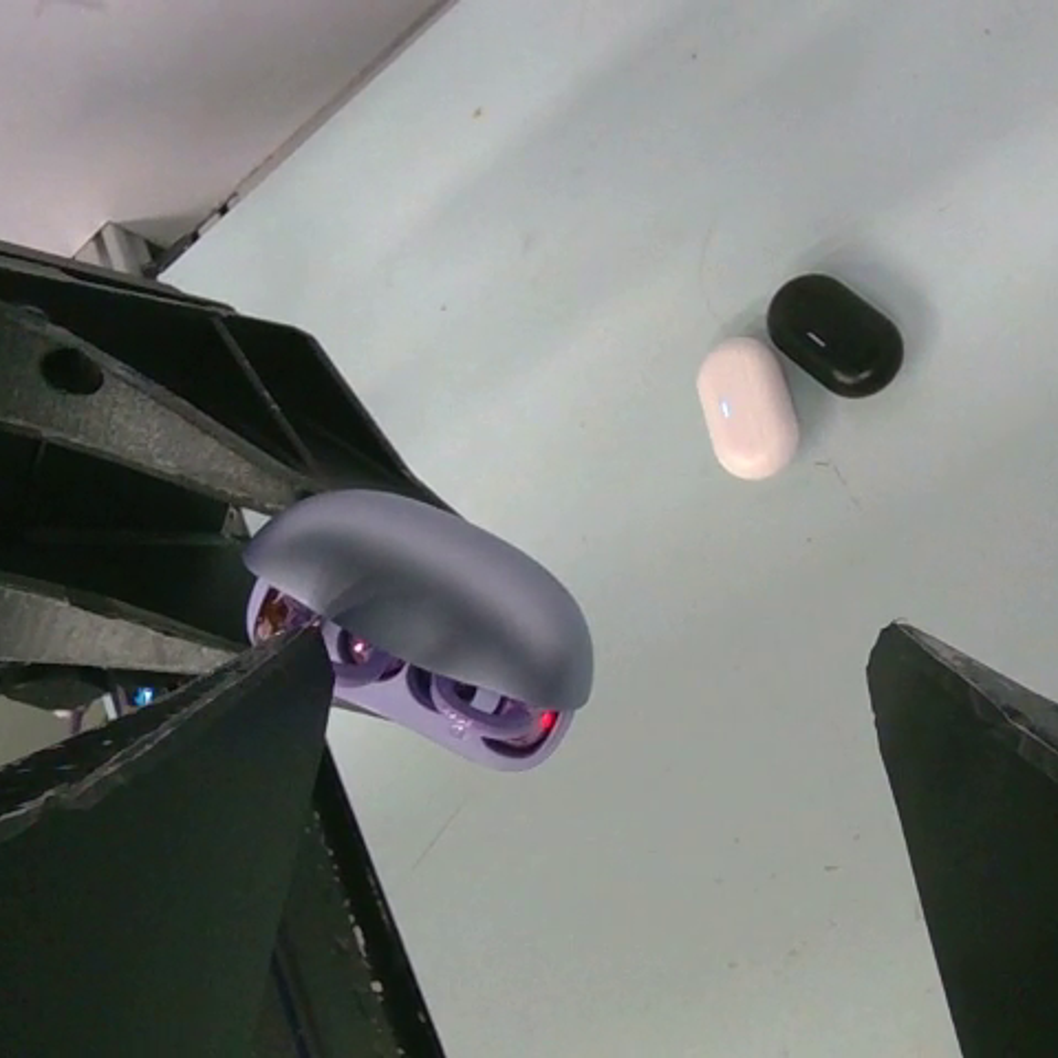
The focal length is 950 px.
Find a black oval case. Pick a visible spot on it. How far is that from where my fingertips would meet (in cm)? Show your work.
Where the fingertips would meet: pixel (599, 642), depth ≈ 14.9 cm
Black oval case: pixel (832, 331), depth ≈ 41.4 cm
Ahead = object depth - fingertip depth = 41.4 - 14.9 = 26.5 cm
Right of the fingertips ≈ 10.1 cm
Down from the fingertips ≈ -10.5 cm
Total distance = √(ahead² + right² + down²) = √(26.5² + 10.1² + (-10.5)²) = 30.2 cm
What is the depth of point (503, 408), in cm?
50.9
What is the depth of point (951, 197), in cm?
42.4
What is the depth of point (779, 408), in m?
0.42
